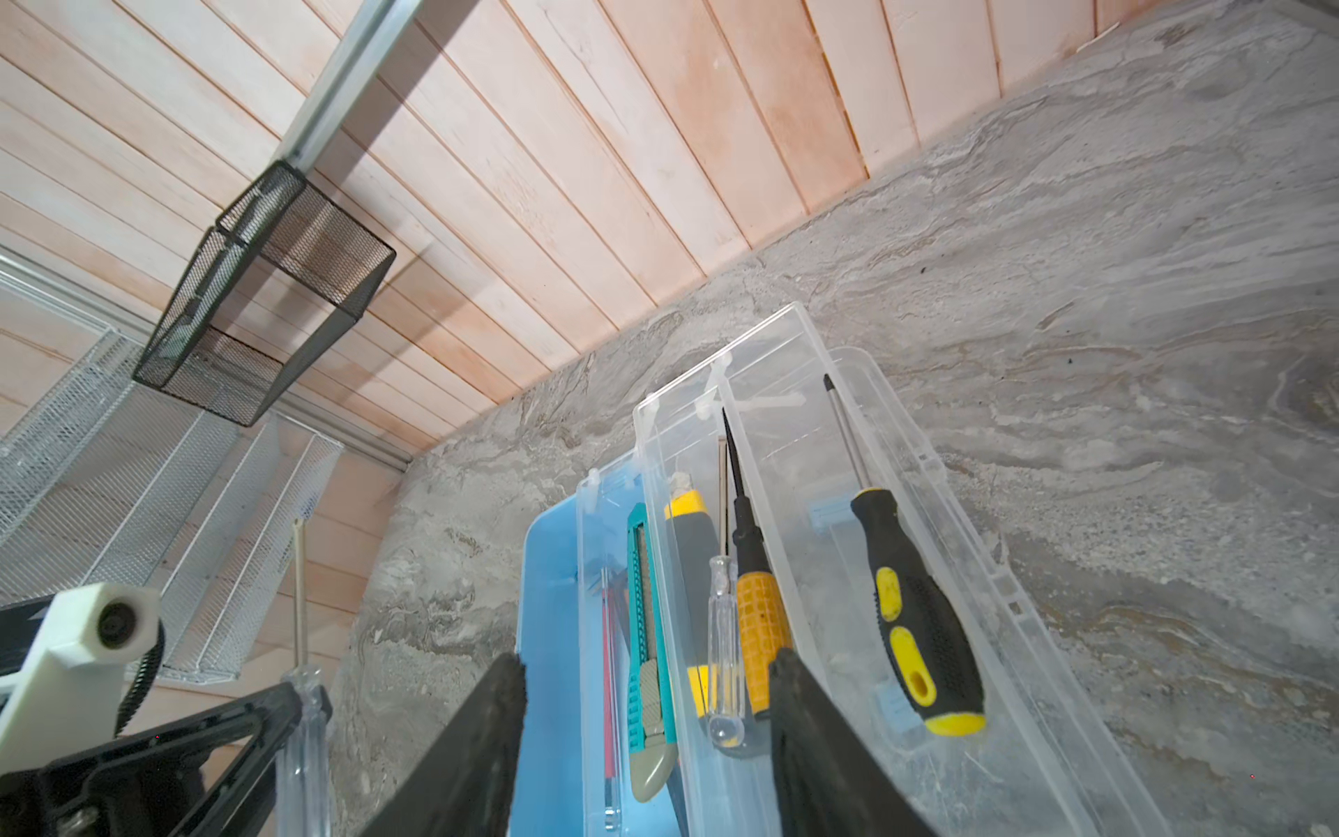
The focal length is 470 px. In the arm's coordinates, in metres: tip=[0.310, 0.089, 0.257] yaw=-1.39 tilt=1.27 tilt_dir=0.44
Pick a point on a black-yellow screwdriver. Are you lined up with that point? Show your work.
Black-yellow screwdriver: pixel (912, 609)
Where the gripper would land if it went straight down: (937, 771)
Offset right in the picture ~ 0.036 m (measured parallel to the ground, though from here the point appears left of the landing spot)
Offset up in the picture ~ 0.034 m
Picture right, in the arm's axes = (cos(yaw), sin(yaw)) = (cos(-1.39), sin(-1.39)) = (0.180, -0.984)
Picture up, in the arm's axes = (-sin(yaw), cos(yaw)) = (0.984, 0.180)
Move = offset right * picture right + offset up * picture up = 0.036 * (0.180, -0.984) + 0.034 * (0.984, 0.180) = (0.040, -0.029) m
New position = tip + move = (0.310, 0.089) + (0.040, -0.029) = (0.350, 0.060) m
Length of the move = sqrt(0.040**2 + (-0.029)**2) = 0.049 m
Lined up (within 0.02 m)? 0.049 >= 0.02, so no
